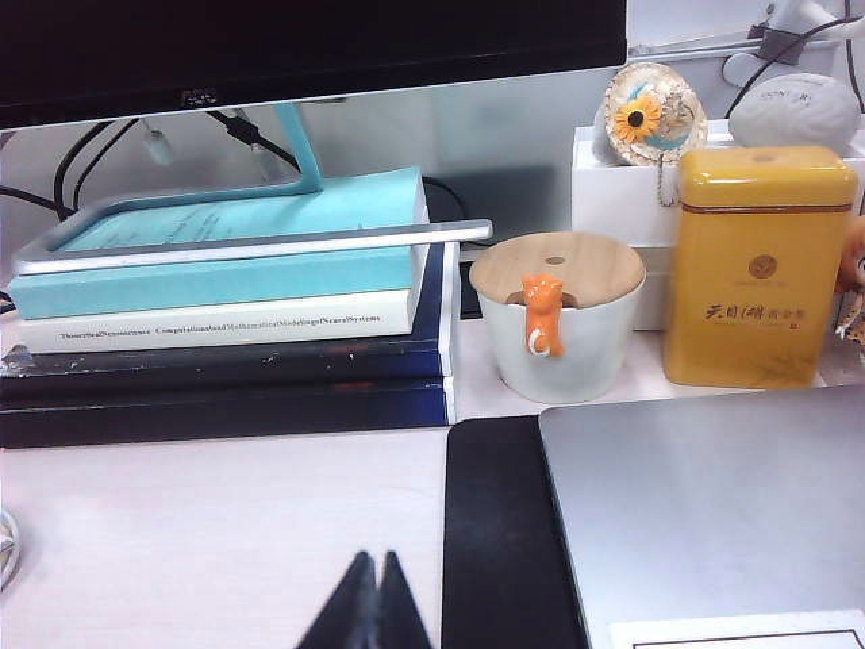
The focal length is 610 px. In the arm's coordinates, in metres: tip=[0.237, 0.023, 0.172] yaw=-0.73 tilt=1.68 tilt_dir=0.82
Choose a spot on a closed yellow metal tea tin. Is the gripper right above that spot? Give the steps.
Closed yellow metal tea tin: pixel (760, 264)
Spot straight below the gripper: below the image
Offset right in the image ≈ 0.175 m
Offset up in the image ≈ 0.253 m
Image right, in the arm's axes = (cos(yaw), sin(yaw)) = (cos(-0.73), sin(-0.73)) = (0.745, -0.667)
Image up, in the arm's axes = (-sin(yaw), cos(yaw)) = (0.667, 0.745)
Move = offset right × image right + offset up × image up = 0.175 × (0.745, -0.667) + 0.253 × (0.667, 0.745) = (0.299, 0.072) m
Target = tip + move = (0.237, 0.023) + (0.299, 0.072) = (0.536, 0.095) m
Distance to move = √(0.299² + 0.072²) = 0.308 m
Lined up (within 0.02 m)? 0.308 ≥ 0.02, so no
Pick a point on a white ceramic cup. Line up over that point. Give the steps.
White ceramic cup: pixel (595, 354)
Spot straight below the gripper: below the image
Offset right in the image ≈ 0.084 m
Offset up in the image ≈ 0.245 m
Image right, in the arm's axes = (cos(yaw), sin(yaw)) = (cos(-0.73), sin(-0.73)) = (0.745, -0.667)
Image up, in the arm's axes = (-sin(yaw), cos(yaw)) = (0.667, 0.745)
Move = offset right × image right + offset up × image up = 0.084 × (0.745, -0.667) + 0.245 × (0.667, 0.745) = (0.226, 0.126) m
Target = tip + move = (0.237, 0.023) + (0.226, 0.126) = (0.463, 0.149) m
Distance to move = √(0.226² + 0.126²) = 0.259 m
Lined up to begin with (within 0.02 m)? 0.259 ≥ 0.02, so no
